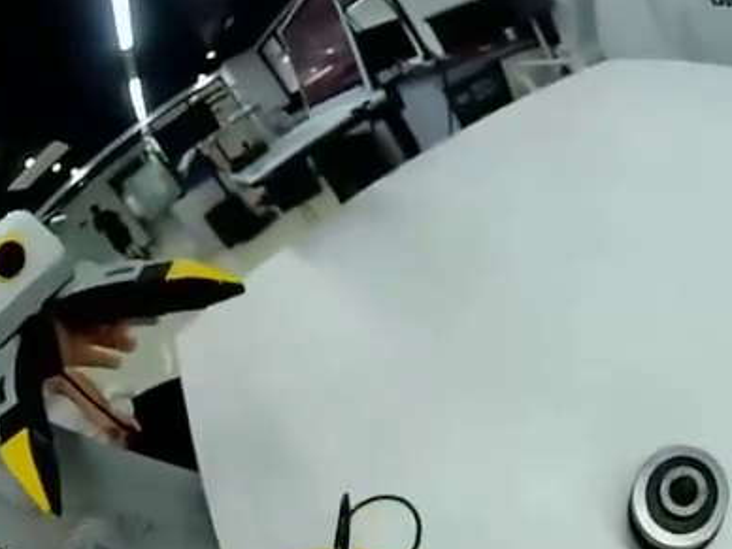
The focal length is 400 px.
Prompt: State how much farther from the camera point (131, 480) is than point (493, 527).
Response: ~3.0 inches

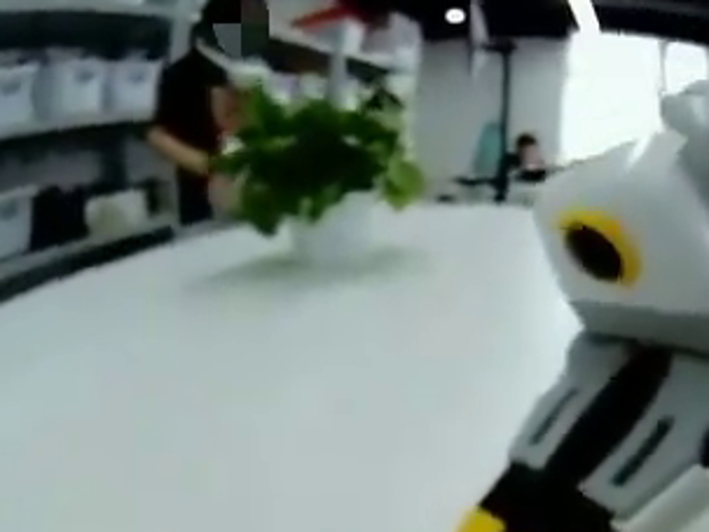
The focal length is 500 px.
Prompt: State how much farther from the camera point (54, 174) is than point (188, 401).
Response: ~75.6 inches

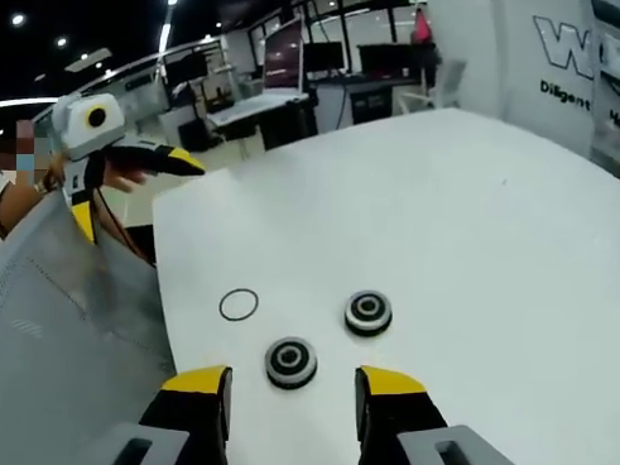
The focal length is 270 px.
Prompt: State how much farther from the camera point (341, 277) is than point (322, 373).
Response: ~3.4 inches

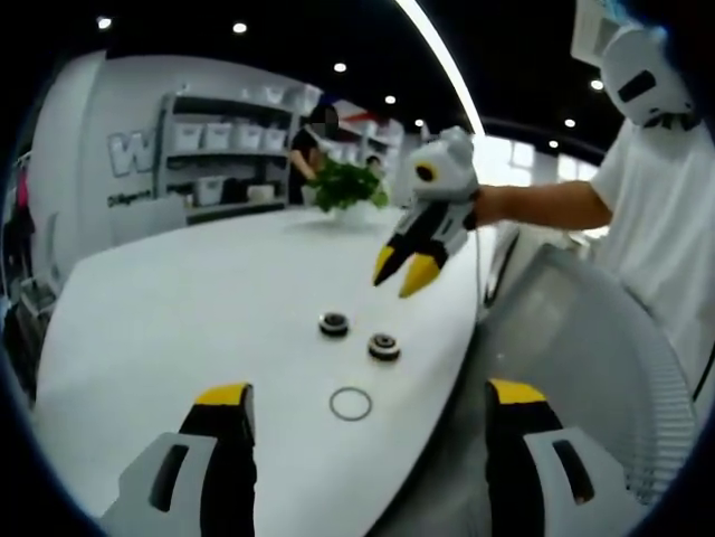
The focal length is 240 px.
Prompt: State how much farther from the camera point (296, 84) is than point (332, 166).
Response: ~60.4 inches

